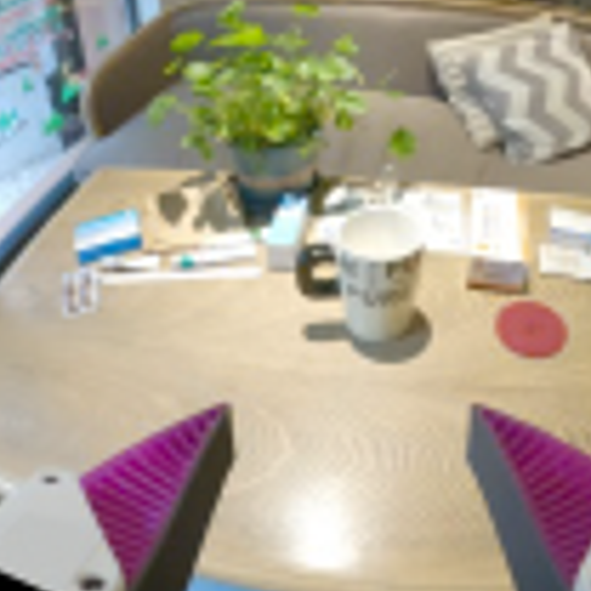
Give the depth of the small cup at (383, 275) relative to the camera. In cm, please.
47.6
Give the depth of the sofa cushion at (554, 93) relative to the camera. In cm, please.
117.2
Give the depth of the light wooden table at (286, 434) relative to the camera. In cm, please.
48.3
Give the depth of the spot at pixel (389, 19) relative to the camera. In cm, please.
139.9
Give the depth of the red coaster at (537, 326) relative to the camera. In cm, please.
54.4
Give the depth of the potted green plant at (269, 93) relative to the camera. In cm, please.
61.4
